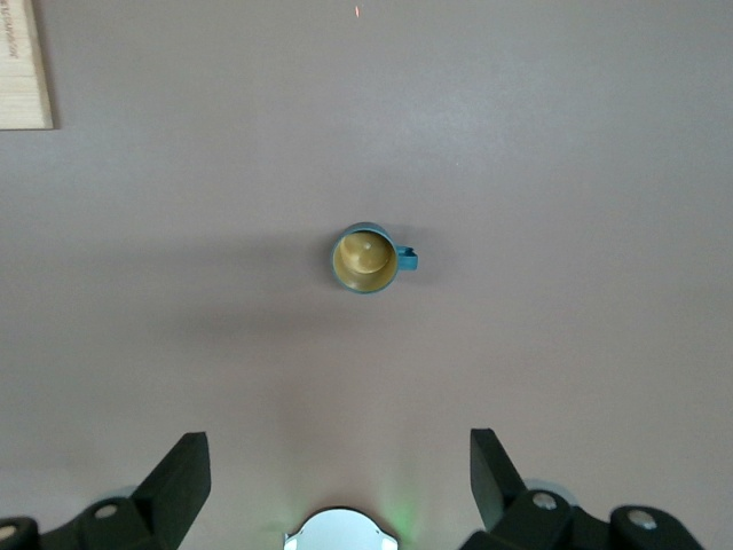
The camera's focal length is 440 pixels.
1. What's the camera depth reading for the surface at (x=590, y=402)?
67.4 centimetres
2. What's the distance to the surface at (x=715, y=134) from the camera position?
58.0 centimetres
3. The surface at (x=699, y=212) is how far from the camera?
60.3 centimetres
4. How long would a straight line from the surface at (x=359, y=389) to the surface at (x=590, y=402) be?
35.5 centimetres
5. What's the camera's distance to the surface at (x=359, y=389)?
67.9 centimetres
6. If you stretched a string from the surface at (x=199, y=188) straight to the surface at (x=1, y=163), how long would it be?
28.0 centimetres
